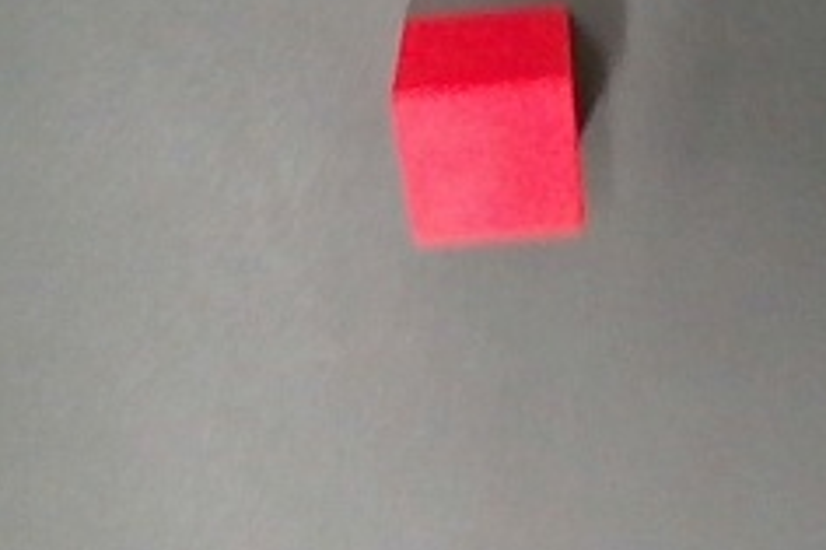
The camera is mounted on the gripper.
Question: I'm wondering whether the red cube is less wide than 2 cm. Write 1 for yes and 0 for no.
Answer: 0

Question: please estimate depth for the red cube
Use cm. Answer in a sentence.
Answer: In this image, the depth of the red cube is roughly 26.3 cm.

